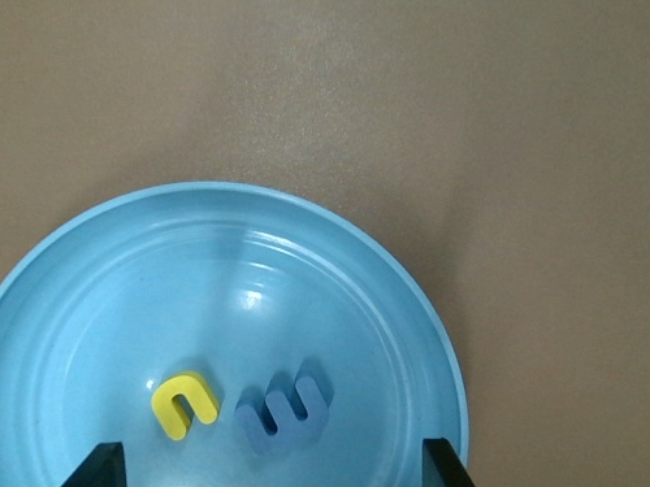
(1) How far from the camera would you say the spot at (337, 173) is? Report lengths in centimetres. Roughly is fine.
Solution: 21
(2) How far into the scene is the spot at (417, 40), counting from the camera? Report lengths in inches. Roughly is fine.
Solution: 8
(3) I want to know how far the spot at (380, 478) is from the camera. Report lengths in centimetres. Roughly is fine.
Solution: 21
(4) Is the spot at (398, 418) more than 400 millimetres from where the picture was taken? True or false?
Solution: False.
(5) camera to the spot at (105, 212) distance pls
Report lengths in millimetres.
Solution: 184
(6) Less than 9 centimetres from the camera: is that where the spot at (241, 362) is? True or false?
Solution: False.
